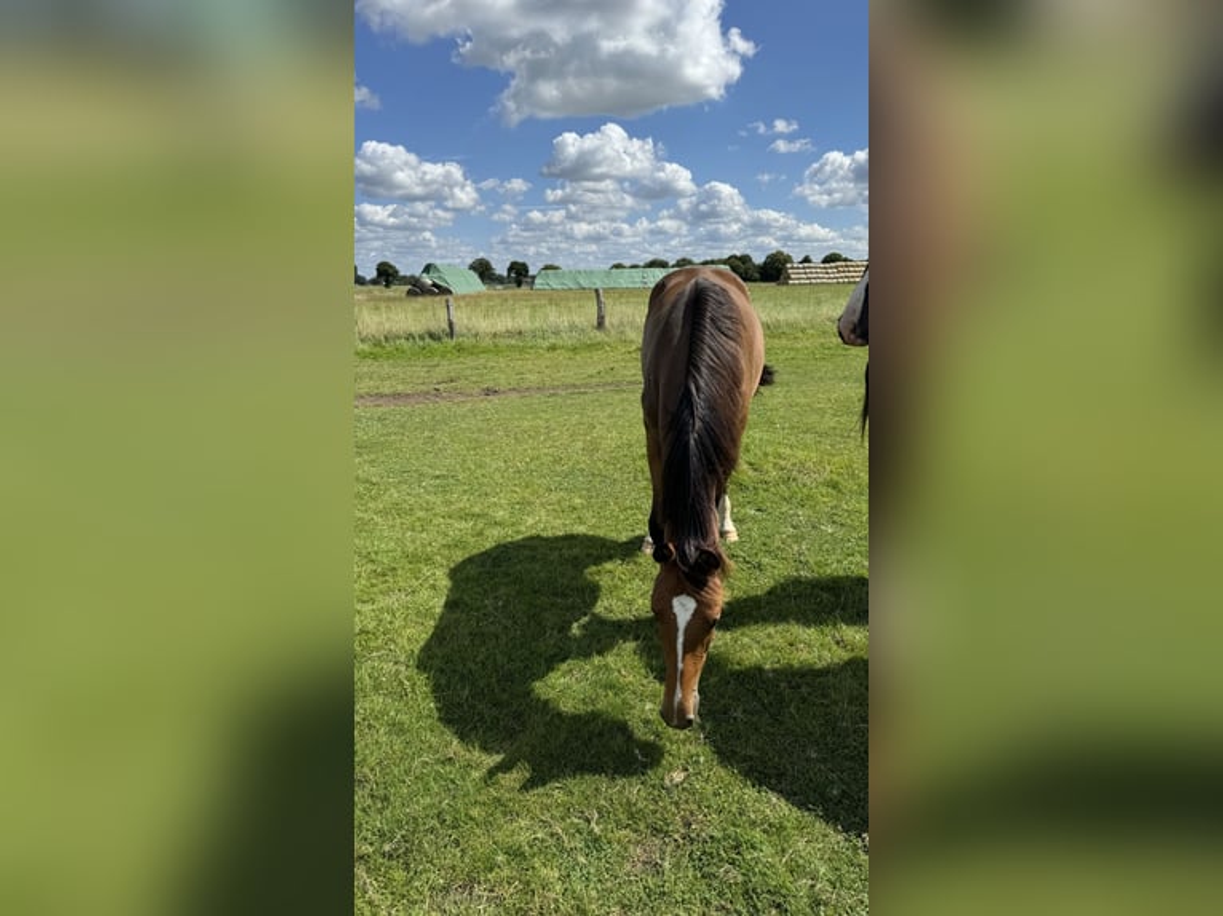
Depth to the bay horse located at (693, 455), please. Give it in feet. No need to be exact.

9

